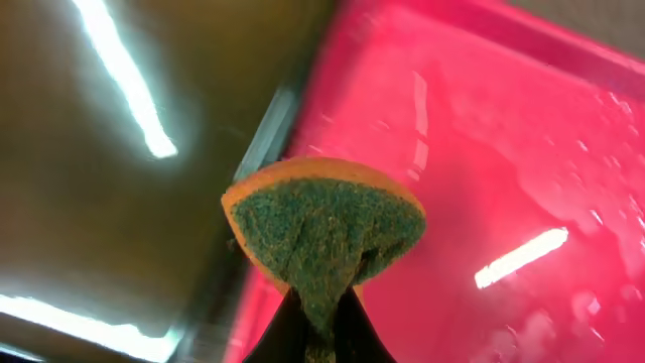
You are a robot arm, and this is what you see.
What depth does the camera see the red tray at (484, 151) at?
7.7 inches

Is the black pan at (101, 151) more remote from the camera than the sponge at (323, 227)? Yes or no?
Yes

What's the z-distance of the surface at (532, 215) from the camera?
7.9 inches

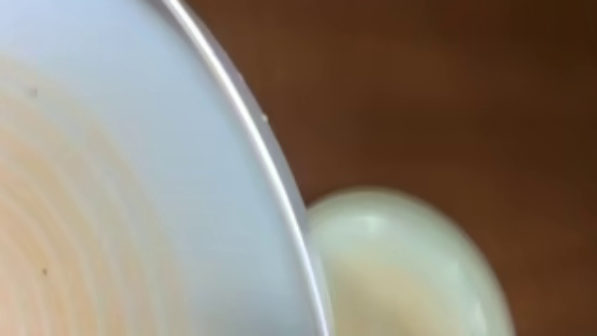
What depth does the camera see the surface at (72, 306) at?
5.1 inches

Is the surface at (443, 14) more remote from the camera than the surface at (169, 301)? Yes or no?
Yes

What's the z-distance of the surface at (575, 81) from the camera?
22.7 inches

